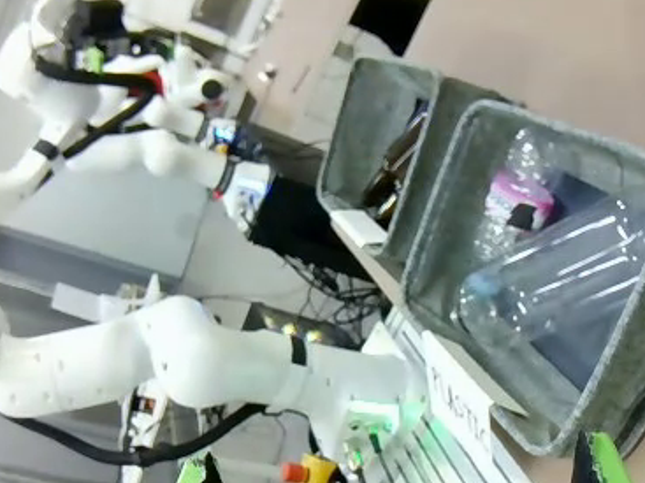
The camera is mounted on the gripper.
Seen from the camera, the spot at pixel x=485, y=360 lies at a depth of 57.0cm.
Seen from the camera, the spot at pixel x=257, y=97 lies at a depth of 233.4cm.
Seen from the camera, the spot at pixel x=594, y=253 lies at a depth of 52.6cm.
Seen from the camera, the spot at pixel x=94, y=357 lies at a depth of 83.9cm.
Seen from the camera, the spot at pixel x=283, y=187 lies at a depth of 189.5cm.
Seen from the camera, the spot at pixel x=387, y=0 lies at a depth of 250.1cm.
